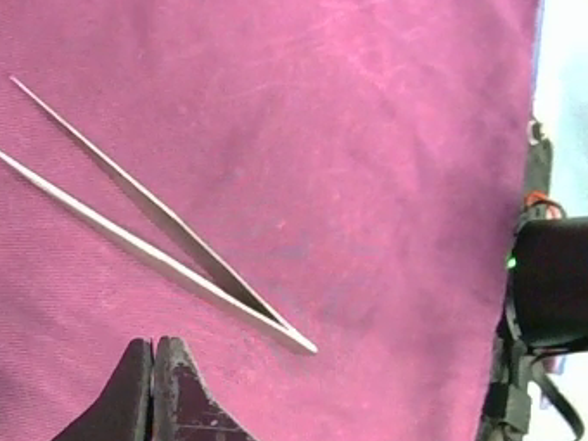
Operator: How far back from the lens is pixel (374, 45) (inches)? No need to be exact. Format: JSON
Robot: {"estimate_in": 12}
Operator: At what distance from the camera does pixel (462, 177) appear (inches)? No need to be exact. Format: JSON
Robot: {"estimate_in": 14}
Operator: What distance separates pixel (111, 306) from pixel (343, 424) (inches)? No need to be exact. Format: JSON
Robot: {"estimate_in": 5}
Operator: From the camera's point of view, which is nearer: pixel (530, 211) or pixel (47, 73)? Format: JSON
Robot: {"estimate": "pixel (47, 73)"}
Operator: For this image, determine the depth of pixel (249, 313). Measure in inches. No need to be exact. Format: JSON
Robot: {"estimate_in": 9}
Operator: Of the two, pixel (343, 424) and pixel (111, 306), which one is farther back? Format: JSON
Robot: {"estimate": "pixel (343, 424)"}
